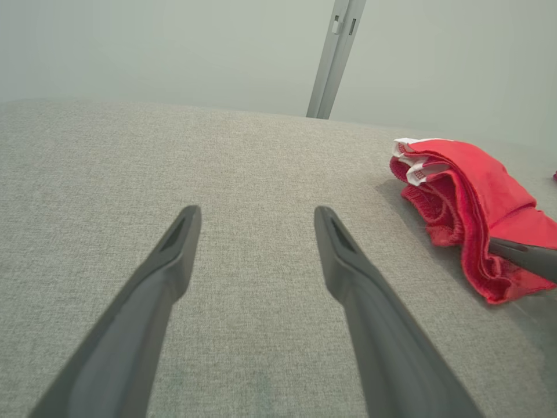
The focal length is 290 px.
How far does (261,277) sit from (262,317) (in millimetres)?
29

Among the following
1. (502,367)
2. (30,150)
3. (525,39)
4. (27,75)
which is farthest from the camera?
(525,39)

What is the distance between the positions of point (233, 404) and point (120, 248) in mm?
123

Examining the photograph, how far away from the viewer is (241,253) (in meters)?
0.21

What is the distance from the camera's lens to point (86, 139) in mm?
278

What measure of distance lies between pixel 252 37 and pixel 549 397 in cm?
72.5

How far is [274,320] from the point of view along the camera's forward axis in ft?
0.60

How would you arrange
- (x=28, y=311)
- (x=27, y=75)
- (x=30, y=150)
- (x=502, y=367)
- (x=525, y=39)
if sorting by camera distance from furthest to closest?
(x=525, y=39) > (x=27, y=75) > (x=30, y=150) > (x=502, y=367) > (x=28, y=311)

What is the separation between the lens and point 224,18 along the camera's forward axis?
0.60 meters

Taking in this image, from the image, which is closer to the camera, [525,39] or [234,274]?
[234,274]

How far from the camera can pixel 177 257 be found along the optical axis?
0.277 ft

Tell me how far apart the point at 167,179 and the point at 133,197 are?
37 millimetres

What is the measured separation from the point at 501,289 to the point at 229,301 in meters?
0.21

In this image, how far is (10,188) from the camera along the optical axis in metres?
0.21

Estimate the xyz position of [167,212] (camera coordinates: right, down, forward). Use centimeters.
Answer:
(-9.0, 0.3, 22.5)

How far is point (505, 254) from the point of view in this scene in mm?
229

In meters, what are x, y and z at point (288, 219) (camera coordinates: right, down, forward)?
(0.008, 0.009, 0.250)

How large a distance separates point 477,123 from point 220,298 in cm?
102.1

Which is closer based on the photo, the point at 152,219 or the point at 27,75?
the point at 152,219

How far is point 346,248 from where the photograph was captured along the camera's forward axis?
9.1 centimetres

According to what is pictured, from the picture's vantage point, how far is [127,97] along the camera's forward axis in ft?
2.15

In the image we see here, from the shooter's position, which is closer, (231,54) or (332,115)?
(231,54)

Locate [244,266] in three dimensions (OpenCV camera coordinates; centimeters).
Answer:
(-2.4, 4.2, 20.5)
